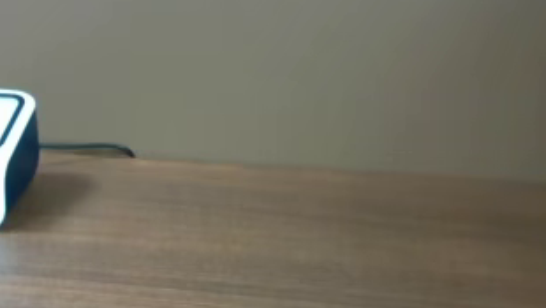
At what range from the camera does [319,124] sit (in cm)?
63.7

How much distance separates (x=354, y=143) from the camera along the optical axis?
0.646 meters

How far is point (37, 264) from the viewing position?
0.431 m

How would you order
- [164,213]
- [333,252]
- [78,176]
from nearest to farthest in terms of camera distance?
[333,252] < [164,213] < [78,176]

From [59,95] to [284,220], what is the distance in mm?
287

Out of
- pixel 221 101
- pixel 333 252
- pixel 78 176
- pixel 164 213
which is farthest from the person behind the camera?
pixel 221 101

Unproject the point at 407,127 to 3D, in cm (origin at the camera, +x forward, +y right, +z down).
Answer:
(64.2, 14.7, -2.8)

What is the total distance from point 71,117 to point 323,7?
296 millimetres

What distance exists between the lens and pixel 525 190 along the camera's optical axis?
0.640 meters

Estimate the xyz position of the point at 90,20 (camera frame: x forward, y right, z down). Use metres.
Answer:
(0.585, -0.188, -0.138)

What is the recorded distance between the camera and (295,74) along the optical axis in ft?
2.015

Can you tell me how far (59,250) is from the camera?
17.79 inches

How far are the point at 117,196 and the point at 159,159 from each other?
106 mm

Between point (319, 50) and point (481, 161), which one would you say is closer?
point (319, 50)

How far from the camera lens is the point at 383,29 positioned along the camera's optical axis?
59.8 cm

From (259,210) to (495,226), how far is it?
0.227 m

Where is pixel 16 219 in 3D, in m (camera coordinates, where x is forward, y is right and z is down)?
(0.494, -0.229, 0.058)

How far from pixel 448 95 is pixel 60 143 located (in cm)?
43.1

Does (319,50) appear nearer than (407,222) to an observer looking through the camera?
No

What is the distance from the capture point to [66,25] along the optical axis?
0.585 meters

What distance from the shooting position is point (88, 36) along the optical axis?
59.1 centimetres

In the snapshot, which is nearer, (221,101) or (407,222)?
(407,222)

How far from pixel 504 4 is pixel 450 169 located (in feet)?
0.605
